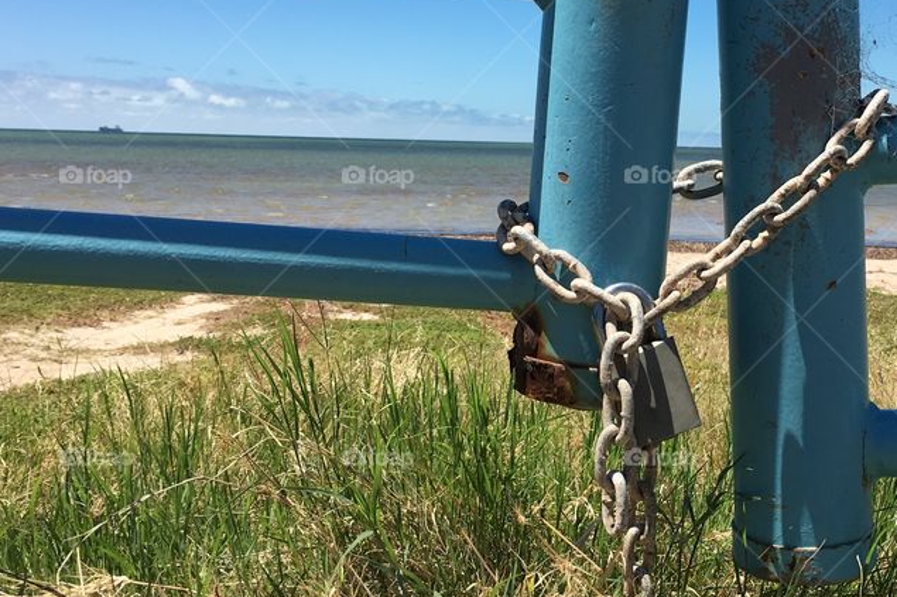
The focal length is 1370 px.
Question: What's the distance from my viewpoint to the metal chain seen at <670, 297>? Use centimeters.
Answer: 70.9 cm

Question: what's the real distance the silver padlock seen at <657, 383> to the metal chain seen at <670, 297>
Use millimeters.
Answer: 47 mm

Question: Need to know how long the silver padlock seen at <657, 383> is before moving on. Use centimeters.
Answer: 8.4 cm

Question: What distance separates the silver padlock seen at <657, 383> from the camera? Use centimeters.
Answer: 71.8 cm

